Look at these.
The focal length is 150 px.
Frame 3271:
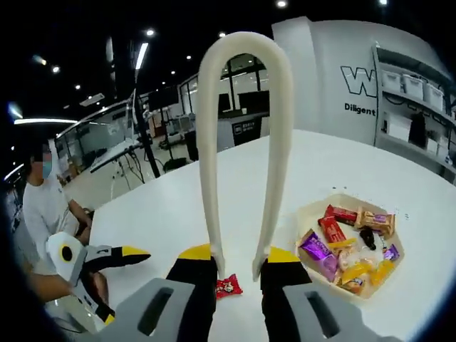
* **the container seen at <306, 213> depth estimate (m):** 0.245
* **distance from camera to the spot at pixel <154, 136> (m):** 4.700
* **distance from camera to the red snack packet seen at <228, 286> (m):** 0.157
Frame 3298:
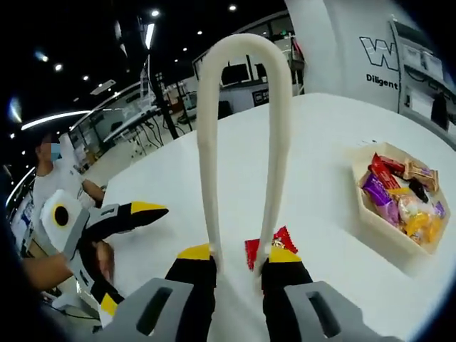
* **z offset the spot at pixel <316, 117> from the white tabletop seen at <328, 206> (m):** 0.225
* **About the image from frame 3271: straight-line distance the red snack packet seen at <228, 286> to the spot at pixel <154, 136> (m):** 5.641
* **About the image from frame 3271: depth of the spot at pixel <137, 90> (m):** 0.457
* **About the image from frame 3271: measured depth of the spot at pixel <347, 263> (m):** 0.136
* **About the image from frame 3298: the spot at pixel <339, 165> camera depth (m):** 0.205
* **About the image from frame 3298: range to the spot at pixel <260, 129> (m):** 0.376
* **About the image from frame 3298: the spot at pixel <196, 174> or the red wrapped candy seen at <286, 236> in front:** red wrapped candy seen at <286, 236>
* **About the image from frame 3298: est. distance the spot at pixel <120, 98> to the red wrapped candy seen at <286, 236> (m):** 6.209
